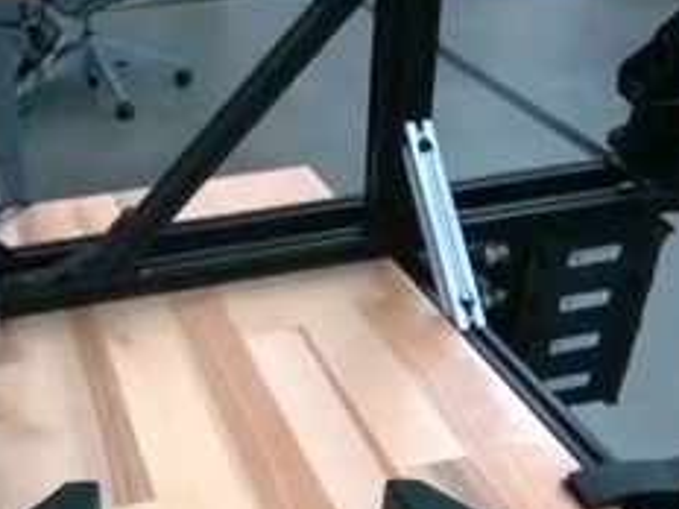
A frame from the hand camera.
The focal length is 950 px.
depth to the spot at (x=665, y=396): 213.7 cm.
the spot at (x=578, y=232) camera depth: 82.3 cm.
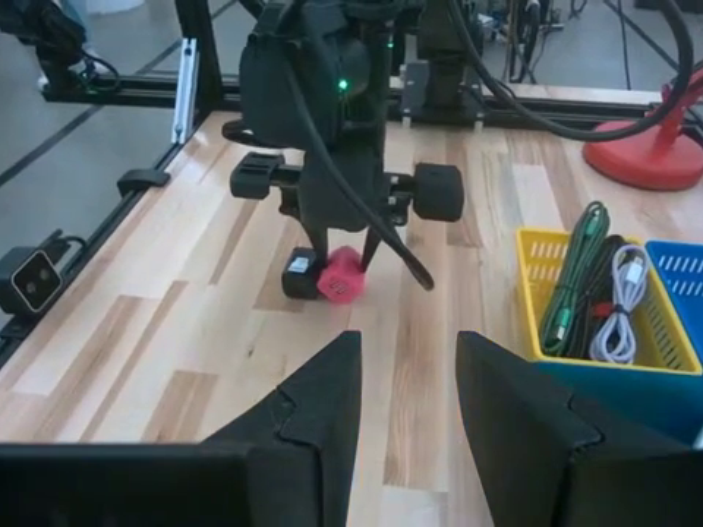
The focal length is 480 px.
depth to the spot at (x=602, y=292): 39.1 cm.
the spot at (x=66, y=78) camera depth: 75.6 cm.
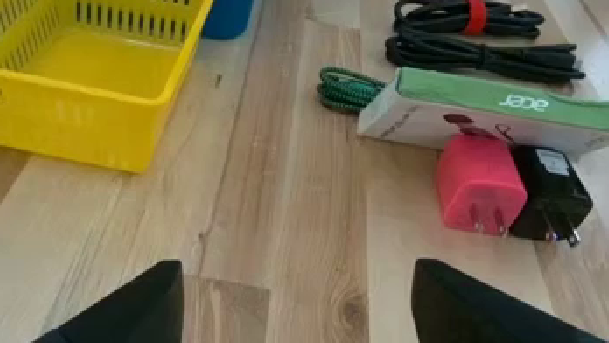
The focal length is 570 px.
depth to the spot at (x=214, y=14): 38.3 cm.
the spot at (x=121, y=53) camera depth: 35.8 cm.
